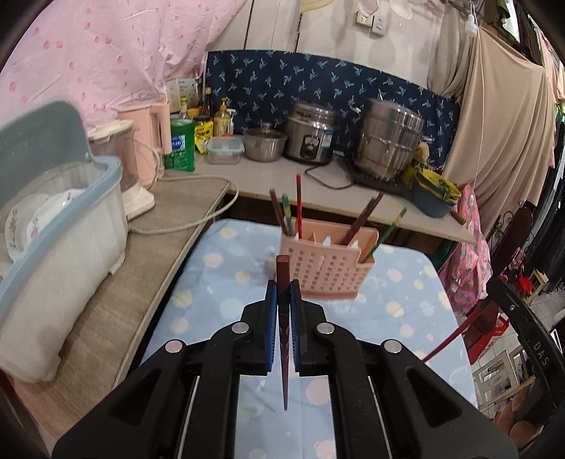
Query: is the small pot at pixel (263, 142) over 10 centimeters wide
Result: yes
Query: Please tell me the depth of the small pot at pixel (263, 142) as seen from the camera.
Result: approx. 82.8 centimeters
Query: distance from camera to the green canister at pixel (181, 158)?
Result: approx. 65.7 centimeters
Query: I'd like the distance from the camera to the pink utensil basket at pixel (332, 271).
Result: approx. 39.0 centimeters
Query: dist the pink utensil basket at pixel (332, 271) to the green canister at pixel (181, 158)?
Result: approx. 60.6 centimeters
